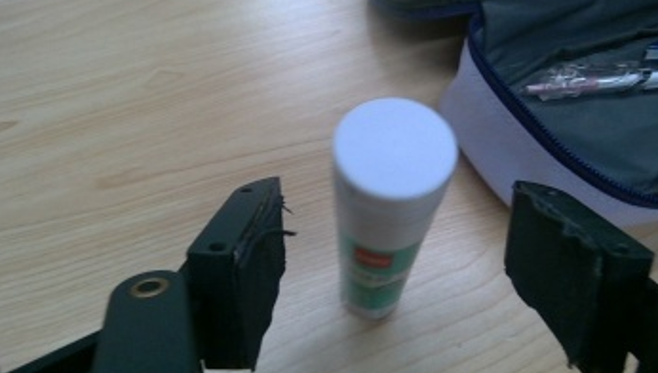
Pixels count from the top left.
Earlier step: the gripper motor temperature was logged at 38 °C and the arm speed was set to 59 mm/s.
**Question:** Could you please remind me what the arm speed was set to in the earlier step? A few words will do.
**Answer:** It was 59 mm/s.

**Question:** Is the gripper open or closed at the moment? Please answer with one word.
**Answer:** Open

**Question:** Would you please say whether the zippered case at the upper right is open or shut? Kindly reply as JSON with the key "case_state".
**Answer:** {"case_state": "open"}

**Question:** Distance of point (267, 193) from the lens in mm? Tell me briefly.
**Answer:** Depth: 94 mm.

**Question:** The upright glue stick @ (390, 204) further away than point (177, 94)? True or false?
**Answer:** False.

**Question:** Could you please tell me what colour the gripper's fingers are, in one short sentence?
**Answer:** The gripper's fingers are black.

